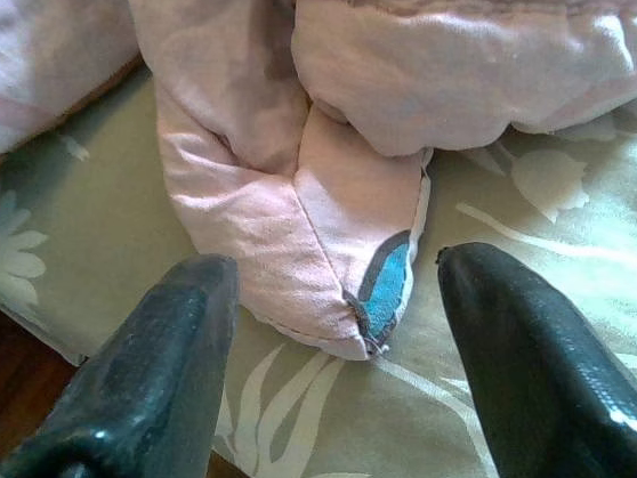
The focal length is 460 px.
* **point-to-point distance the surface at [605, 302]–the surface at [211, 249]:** 0.139 meters
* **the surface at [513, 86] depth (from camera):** 0.140 meters
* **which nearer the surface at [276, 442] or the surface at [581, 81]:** the surface at [581, 81]
